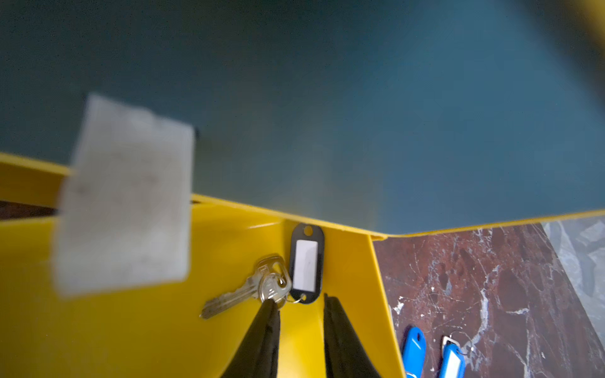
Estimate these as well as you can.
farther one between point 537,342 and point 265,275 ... point 537,342
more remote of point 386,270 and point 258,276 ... point 386,270
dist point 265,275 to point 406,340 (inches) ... 5
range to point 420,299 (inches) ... 8
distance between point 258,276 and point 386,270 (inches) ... 5
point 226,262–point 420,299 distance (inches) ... 7
